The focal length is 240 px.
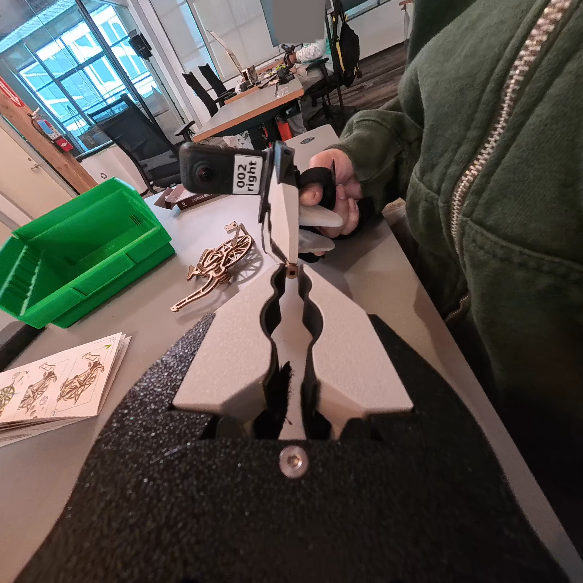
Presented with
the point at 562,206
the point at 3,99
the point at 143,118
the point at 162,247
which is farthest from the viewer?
the point at 3,99

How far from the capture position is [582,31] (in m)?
0.071

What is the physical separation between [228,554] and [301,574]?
0.039 ft

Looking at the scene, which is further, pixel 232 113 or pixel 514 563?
pixel 232 113

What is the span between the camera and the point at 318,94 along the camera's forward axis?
271.0 centimetres

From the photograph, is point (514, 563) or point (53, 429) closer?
point (514, 563)

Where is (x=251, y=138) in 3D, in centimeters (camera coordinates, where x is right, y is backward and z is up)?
(-26.5, -163.4, 101.9)

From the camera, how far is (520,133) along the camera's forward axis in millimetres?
89

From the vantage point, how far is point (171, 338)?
0.260 meters

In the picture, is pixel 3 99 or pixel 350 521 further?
pixel 3 99

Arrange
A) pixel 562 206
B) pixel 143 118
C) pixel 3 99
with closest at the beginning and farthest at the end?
pixel 562 206 < pixel 143 118 < pixel 3 99

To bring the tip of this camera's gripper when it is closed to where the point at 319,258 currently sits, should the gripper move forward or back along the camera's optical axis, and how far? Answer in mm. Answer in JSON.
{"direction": "forward", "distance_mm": 113}

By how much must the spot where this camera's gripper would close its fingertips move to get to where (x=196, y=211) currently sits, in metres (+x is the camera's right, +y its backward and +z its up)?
(-0.197, -0.354, 0.150)

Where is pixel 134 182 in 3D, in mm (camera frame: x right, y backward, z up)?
(-2457, -3839, 1718)

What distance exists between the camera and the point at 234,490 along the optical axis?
0.046m

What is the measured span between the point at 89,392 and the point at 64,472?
0.065 meters

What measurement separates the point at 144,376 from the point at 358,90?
5.083 metres

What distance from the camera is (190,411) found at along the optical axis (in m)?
0.063

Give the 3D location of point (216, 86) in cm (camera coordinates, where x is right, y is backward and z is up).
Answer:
(-109.3, -358.7, 300.3)

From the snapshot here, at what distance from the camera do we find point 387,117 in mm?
230

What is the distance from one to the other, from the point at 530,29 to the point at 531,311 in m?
0.102

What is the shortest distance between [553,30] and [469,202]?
0.179 ft

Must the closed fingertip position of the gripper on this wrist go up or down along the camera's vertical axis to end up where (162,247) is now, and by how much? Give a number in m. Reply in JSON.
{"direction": "up", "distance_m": 0.054}

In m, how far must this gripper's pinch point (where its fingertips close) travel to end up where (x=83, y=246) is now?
0.595

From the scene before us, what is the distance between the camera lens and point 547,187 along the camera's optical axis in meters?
0.085

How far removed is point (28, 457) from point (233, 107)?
236.7 centimetres

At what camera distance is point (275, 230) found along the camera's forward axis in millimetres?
169
